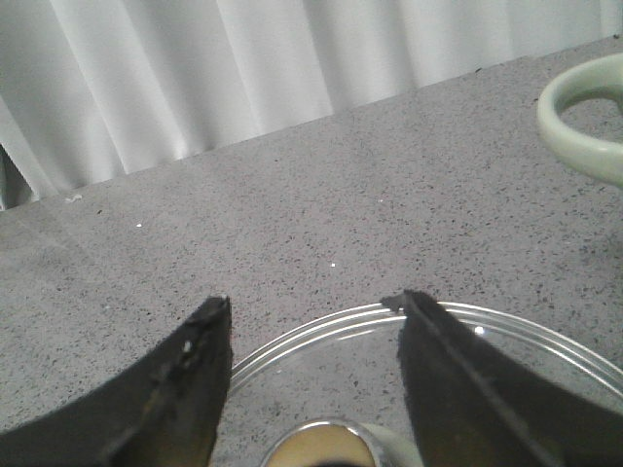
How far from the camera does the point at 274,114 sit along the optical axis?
57.2cm

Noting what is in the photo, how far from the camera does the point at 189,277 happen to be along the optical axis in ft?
1.268

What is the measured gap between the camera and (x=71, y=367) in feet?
1.129

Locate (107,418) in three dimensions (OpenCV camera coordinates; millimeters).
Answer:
(-26, 26, 62)

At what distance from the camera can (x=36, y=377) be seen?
0.348m

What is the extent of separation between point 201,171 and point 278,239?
0.702 ft

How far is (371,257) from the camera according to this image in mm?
328

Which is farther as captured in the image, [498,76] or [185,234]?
[498,76]

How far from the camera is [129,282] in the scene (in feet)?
1.352

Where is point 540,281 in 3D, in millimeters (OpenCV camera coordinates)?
(124, 37, 262)

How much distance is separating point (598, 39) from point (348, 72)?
0.828ft

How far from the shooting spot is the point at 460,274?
28.6cm

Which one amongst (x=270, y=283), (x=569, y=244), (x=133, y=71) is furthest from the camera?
(x=133, y=71)

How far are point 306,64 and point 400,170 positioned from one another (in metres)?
0.196

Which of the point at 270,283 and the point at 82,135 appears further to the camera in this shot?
the point at 82,135

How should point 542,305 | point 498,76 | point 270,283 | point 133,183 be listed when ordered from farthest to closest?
point 133,183 → point 498,76 → point 270,283 → point 542,305

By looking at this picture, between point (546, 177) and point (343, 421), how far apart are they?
24.7 centimetres

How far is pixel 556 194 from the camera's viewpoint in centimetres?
31.7

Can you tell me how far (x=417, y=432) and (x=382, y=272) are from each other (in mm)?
211

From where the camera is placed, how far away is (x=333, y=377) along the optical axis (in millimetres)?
258

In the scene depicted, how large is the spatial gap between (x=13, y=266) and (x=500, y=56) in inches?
22.44

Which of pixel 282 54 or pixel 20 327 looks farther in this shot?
pixel 282 54

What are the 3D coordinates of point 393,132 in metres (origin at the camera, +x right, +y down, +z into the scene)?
(0.080, -0.080, 0.472)
